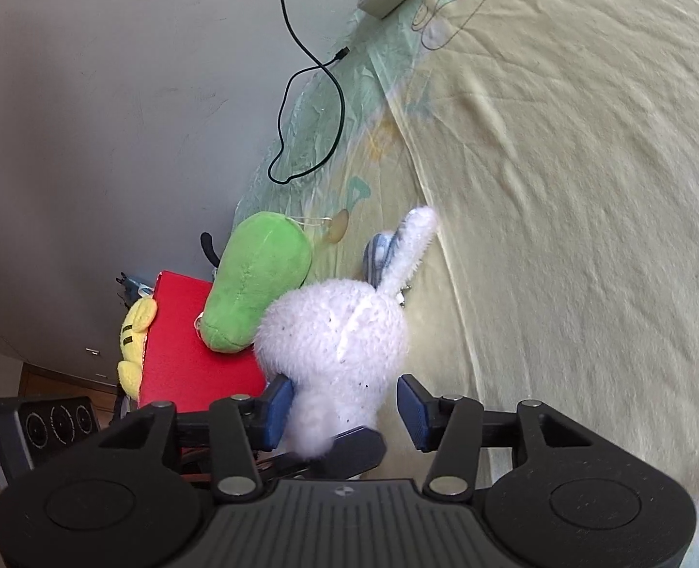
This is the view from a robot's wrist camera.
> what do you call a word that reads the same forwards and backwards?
A palindrome
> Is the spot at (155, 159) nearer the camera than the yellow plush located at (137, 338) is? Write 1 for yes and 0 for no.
0
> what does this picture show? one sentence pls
A robot gripper next to a fluffy white long-eared plush, with other soft toys and a black cable around it on a pale cloth.
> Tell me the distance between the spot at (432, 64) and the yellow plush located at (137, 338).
approx. 13.1 in
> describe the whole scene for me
A black gripper is at the bottom of the frame, right by a fluffy white plush with long ears on a pale cloth-covered surface. Behind it are a green plush, a flat red object and something yellow with dark stripes. A thin black cable lies further back by a grey wall.
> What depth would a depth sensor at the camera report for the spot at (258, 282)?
approx. 11.3 in
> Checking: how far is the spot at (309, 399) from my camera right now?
approx. 4.7 in
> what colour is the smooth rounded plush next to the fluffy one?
Green
